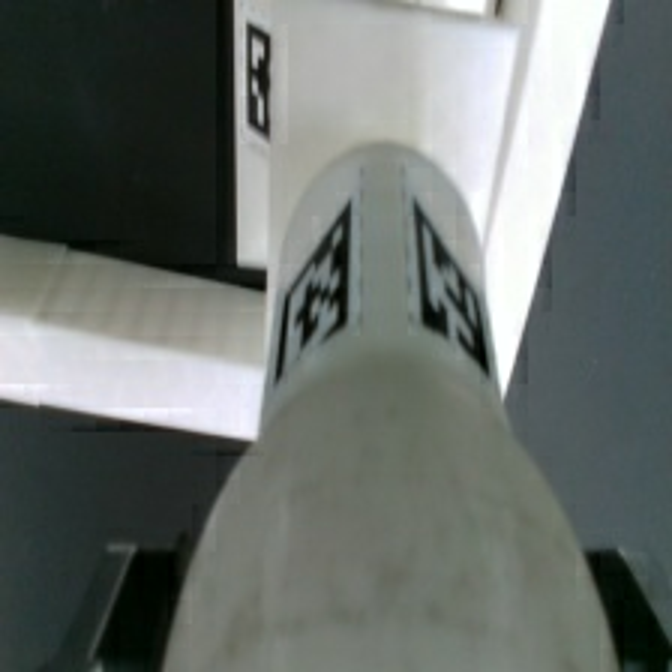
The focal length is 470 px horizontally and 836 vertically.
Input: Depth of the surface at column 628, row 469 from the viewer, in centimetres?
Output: I'd say 24.1 centimetres.
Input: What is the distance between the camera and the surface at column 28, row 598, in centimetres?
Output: It's about 24.9 centimetres away.
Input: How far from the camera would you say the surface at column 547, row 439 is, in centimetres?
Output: 23.2 centimetres.
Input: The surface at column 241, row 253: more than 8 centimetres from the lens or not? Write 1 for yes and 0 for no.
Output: 1
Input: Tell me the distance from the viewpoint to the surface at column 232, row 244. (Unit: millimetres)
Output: It's roughly 190 millimetres from the lens.
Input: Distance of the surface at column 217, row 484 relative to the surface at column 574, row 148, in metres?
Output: It's about 0.178 metres.
